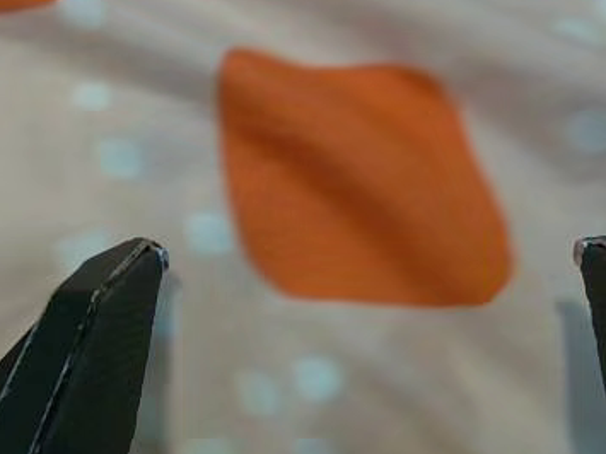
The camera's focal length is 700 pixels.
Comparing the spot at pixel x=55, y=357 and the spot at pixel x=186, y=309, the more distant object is the spot at pixel x=186, y=309.
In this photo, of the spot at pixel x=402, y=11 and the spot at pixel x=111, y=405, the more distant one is the spot at pixel x=402, y=11.
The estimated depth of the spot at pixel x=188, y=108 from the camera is 128 mm.
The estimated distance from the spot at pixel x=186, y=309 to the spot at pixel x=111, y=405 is 32 mm.
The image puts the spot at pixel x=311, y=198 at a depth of 125 mm.
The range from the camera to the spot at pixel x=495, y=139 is 132 mm.
